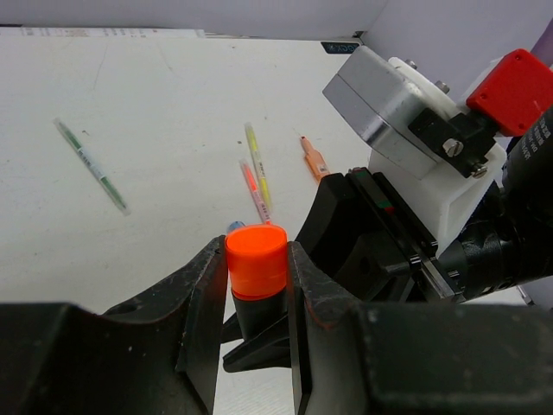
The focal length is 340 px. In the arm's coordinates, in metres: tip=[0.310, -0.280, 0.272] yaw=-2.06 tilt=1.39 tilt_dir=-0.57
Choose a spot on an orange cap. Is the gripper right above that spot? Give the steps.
Orange cap: pixel (256, 246)
Spot straight below the gripper: (257, 248)
Offset right in the image ≈ -0.005 m
Offset up in the image ≈ -0.005 m
Image right, in the arm's axes = (cos(yaw), sin(yaw)) = (cos(-2.06), sin(-2.06)) = (-0.470, -0.883)
Image up, in the arm's axes = (-sin(yaw), cos(yaw)) = (0.883, -0.470)
Move = offset right × image right + offset up × image up = -0.005 × (-0.470, -0.883) + (-0.005) × (0.883, -0.470) = (-0.002, 0.007) m
New position = tip + move = (0.310, -0.280) + (-0.002, 0.007) = (0.308, -0.273) m
Distance to move = √((-0.002)² + 0.007²) = 0.007 m
Lined up (within 0.02 m)? 0.007 < 0.02, so yes
